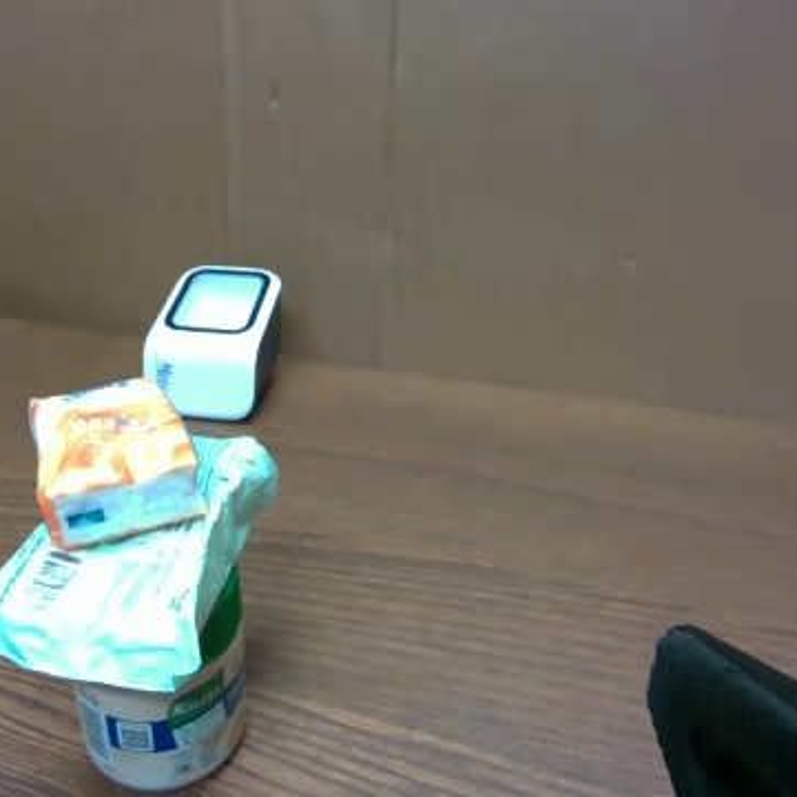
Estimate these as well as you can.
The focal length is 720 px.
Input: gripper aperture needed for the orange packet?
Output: around 0.052 meters
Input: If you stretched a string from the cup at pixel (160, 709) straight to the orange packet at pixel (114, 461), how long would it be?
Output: around 0.089 meters
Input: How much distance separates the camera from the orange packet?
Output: around 0.245 meters
